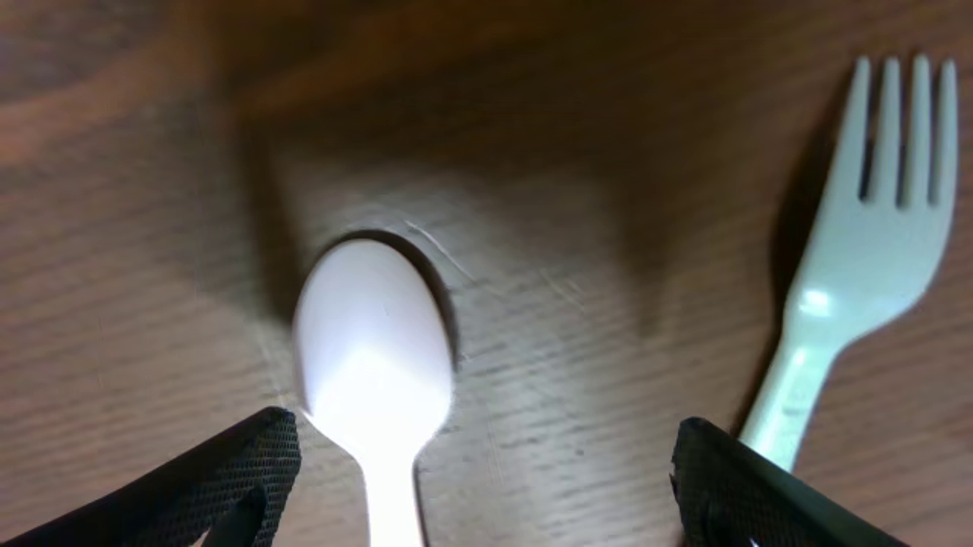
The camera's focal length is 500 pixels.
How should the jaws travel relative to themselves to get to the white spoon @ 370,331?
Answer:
left: 22 mm / up: 20 mm / forward: 11 mm
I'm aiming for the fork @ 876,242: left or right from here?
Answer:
right
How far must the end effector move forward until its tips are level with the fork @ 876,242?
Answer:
approximately 14 mm
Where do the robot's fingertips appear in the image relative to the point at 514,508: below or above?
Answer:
above
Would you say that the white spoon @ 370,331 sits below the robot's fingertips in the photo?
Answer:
no
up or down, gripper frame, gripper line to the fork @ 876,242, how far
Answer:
up: 38 mm
